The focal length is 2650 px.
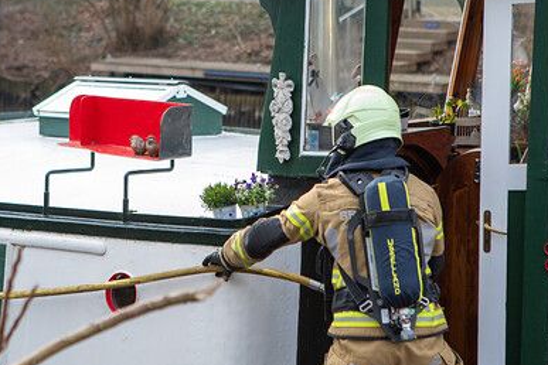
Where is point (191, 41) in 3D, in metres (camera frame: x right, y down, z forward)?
(-1.51, -2.59, 48.59)

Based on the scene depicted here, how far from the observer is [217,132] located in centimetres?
1577

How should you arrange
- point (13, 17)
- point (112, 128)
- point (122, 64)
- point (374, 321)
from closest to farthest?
point (374, 321)
point (112, 128)
point (122, 64)
point (13, 17)

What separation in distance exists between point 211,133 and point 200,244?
5.59 meters

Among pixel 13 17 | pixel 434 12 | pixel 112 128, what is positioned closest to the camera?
pixel 112 128

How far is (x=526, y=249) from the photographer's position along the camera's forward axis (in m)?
9.85

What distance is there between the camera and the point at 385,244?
921 centimetres

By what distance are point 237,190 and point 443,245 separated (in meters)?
0.96

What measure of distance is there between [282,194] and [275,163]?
0.14m

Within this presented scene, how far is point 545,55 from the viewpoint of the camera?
9871 millimetres

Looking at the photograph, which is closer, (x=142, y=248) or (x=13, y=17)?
(x=142, y=248)

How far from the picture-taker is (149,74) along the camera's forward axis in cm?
4439

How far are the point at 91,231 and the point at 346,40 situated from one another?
1272mm

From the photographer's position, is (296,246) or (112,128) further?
(112,128)

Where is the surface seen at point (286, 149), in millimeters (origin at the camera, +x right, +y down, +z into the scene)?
(51, -133, 10609)

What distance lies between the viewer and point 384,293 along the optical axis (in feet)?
30.2

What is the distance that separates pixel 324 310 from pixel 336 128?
96cm

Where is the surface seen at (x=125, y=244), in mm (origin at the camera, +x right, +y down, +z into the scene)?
(-585, 242, 10419)

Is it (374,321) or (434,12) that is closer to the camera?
(374,321)

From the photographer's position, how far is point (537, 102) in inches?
389

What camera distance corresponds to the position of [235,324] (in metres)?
10.2

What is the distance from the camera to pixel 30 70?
48288mm

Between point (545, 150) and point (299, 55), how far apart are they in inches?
48.4
